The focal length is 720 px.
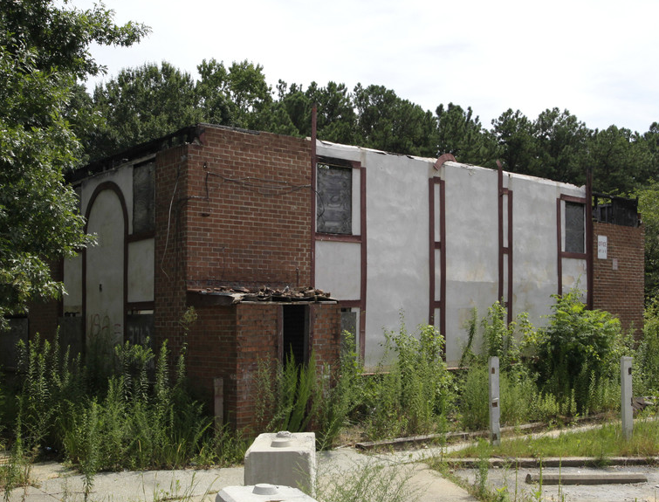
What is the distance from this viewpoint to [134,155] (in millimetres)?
12576

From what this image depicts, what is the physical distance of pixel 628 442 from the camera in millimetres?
10523

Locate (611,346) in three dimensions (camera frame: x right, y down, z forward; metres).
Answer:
(5.58, 1.88, 14.42)

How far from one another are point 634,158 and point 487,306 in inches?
1090

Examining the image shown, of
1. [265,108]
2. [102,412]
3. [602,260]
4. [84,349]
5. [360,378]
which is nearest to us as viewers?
[102,412]

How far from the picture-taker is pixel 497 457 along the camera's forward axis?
31.7 feet

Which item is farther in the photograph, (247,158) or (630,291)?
(630,291)

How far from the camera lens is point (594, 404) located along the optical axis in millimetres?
13977

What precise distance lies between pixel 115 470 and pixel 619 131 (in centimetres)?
3974

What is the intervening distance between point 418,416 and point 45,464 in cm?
548

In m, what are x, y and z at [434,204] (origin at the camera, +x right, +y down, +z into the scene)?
(2.09, -0.92, 14.48)

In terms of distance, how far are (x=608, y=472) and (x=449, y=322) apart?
5.62 m

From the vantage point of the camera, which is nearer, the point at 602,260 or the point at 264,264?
the point at 264,264

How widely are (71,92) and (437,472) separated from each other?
22.2ft

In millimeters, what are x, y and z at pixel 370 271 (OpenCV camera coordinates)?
(756, 371, 13360)

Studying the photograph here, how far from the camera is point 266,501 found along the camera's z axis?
15.2 feet

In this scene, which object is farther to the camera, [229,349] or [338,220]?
[338,220]

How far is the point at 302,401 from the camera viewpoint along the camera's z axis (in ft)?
33.4

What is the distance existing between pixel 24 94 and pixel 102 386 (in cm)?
457

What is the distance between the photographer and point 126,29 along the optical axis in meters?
12.1

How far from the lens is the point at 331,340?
11.2m

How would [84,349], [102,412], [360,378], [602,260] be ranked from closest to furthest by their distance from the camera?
[102,412], [360,378], [84,349], [602,260]

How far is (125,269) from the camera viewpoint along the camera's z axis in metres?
12.7
